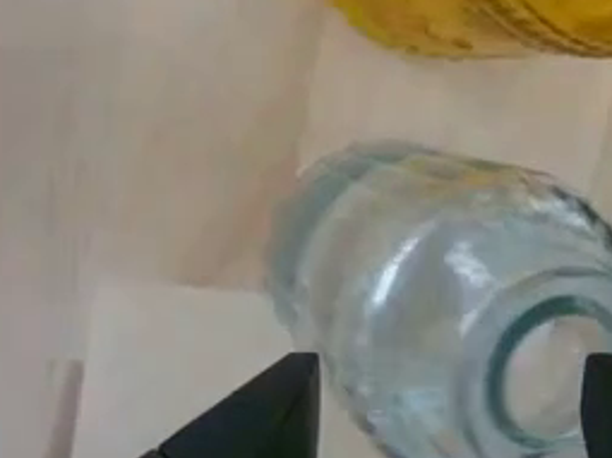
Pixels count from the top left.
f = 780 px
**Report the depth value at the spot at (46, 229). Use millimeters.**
approx. 190 millimeters

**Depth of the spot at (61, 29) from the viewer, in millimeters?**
approx. 184 millimeters

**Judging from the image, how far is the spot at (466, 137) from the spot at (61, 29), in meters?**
approx. 0.105 meters

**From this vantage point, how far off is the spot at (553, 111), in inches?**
approx. 8.6 inches

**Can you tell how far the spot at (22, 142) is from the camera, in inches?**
approx. 7.3 inches

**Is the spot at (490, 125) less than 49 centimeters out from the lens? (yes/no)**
yes

